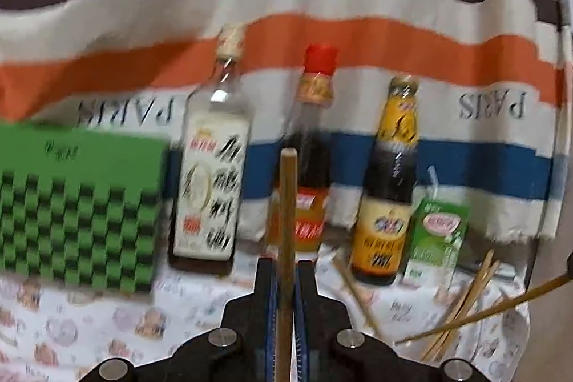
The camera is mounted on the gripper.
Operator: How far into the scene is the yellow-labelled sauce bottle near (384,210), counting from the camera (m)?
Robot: It's roughly 0.380 m from the lens.
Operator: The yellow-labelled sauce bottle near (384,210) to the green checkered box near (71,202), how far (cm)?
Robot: I get 31.7 cm.
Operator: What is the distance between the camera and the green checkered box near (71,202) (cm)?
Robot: Roughly 25.5 cm from the viewpoint.
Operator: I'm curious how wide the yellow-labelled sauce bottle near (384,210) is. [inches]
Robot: My estimate is 2.4 in.
